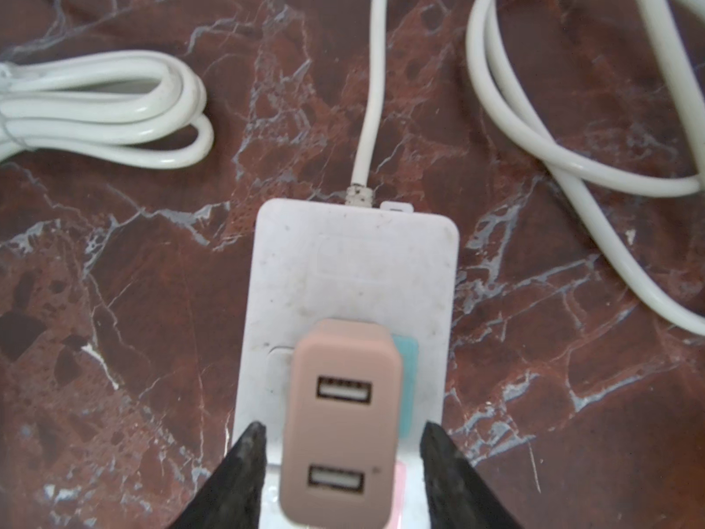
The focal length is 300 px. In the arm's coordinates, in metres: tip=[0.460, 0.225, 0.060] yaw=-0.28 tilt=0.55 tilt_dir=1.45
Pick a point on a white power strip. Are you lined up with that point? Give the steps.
White power strip: pixel (353, 266)
Going straight down, the gripper lands at: (335, 437)
Offset right in the image ≈ 0.006 m
Offset up in the image ≈ 0.052 m
Image right, in the arm's axes = (cos(yaw), sin(yaw)) = (cos(-0.28), sin(-0.28)) = (0.961, -0.276)
Image up, in the arm's axes = (-sin(yaw), cos(yaw)) = (0.276, 0.961)
Move = offset right · image right + offset up · image up = 0.006 · (0.961, -0.276) + 0.052 · (0.276, 0.961) = (0.020, 0.048) m
New position = tip + move = (0.460, 0.225) + (0.020, 0.048) = (0.480, 0.273) m
Length of the move = √(0.020² + 0.048²) = 0.052 m
Lined up (within 0.02 m)? 0.052 ≥ 0.02, so no
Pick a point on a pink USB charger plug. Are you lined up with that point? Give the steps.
Pink USB charger plug: pixel (340, 412)
Going straight down, the gripper lands at: (335, 437)
Offset right in the image ≈ 0.005 m
Offset up in the image ≈ 0.017 m
Image right, in the arm's axes = (cos(yaw), sin(yaw)) = (cos(-0.28), sin(-0.28)) = (0.961, -0.276)
Image up, in the arm's axes = (-sin(yaw), cos(yaw)) = (0.276, 0.961)
Move = offset right · image right + offset up · image up = 0.005 · (0.961, -0.276) + 0.017 · (0.276, 0.961) = (0.009, 0.015) m
New position = tip + move = (0.460, 0.225) + (0.009, 0.015) = (0.469, 0.240) m
Length of the move = √(0.009² + 0.015²) = 0.017 m
Lined up (within 0.02 m)? 0.017 < 0.02, so yes
